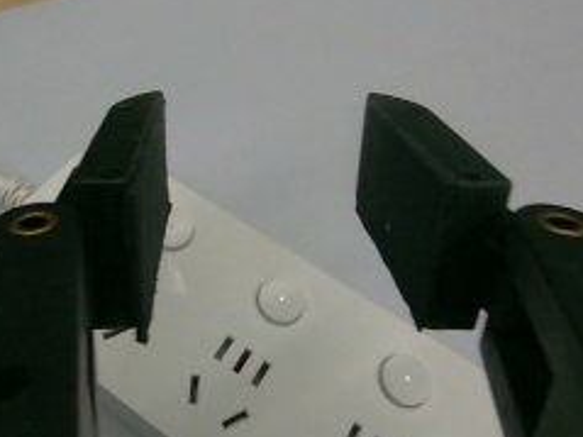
[request] How much jaw opening does the round switch button at pixel 281,299 require, in cm?
[reply] About 1.5 cm
